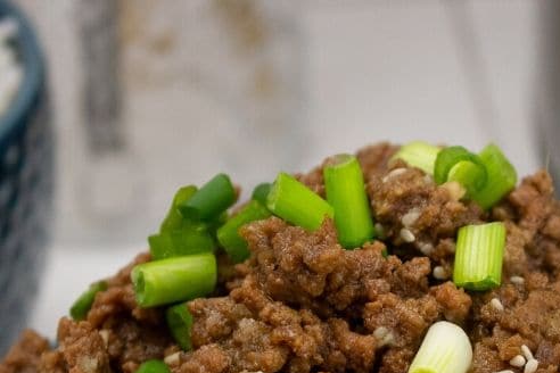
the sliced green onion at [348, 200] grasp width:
0.7 cm
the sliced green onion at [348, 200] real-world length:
1.7 cm
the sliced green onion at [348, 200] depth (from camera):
34.8 cm
